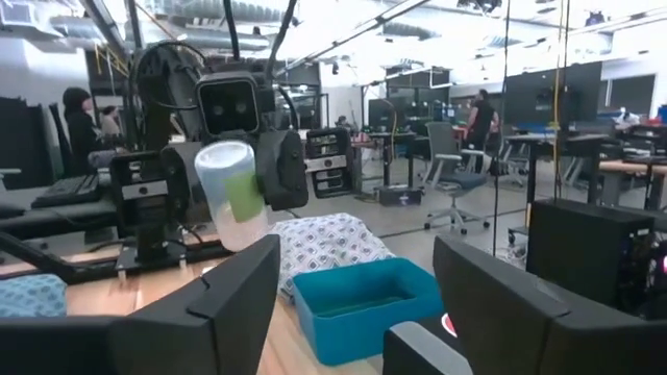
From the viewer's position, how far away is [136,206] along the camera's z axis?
0.252 meters

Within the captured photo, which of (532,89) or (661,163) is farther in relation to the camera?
(532,89)

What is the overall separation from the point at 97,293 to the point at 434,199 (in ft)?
14.490

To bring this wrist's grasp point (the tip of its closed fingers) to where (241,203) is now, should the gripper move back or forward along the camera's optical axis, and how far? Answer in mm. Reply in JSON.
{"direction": "forward", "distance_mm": 83}

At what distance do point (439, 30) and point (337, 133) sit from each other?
5576 mm

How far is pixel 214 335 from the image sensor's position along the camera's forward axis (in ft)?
0.200

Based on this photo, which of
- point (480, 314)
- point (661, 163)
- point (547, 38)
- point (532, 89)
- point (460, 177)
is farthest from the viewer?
point (547, 38)

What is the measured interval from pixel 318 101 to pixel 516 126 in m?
2.925

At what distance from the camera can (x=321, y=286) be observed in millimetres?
495

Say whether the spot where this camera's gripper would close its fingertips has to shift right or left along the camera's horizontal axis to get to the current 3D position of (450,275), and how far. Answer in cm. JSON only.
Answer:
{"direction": "right", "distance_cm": 2.2}

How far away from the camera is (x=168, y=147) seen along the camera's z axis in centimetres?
23.7

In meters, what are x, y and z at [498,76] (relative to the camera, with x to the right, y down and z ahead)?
(2.558, -1.726, 5.136)

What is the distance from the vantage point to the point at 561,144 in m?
2.436

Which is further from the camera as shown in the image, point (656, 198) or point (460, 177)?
point (460, 177)

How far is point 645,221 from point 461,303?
2431 millimetres

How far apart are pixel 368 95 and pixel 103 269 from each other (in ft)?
15.923

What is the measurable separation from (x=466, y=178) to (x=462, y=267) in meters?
3.618

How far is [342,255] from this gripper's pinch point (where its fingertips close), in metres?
0.465

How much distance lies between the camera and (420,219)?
3.917 metres

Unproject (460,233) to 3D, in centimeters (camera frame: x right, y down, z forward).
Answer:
(130.1, 44.2, 340.5)

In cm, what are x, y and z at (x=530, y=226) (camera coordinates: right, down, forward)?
(137.7, 25.2, 232.0)

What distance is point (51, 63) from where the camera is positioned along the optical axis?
13.973ft

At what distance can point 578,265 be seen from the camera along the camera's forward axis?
2.011m

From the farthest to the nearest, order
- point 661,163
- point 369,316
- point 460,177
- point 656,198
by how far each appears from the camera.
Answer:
point 460,177 > point 656,198 > point 661,163 > point 369,316

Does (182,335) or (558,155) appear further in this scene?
(558,155)

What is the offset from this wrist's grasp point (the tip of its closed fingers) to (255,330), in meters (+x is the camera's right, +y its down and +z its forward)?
(-0.029, 0.016, -0.026)

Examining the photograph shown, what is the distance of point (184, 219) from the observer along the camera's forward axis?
0.241 meters
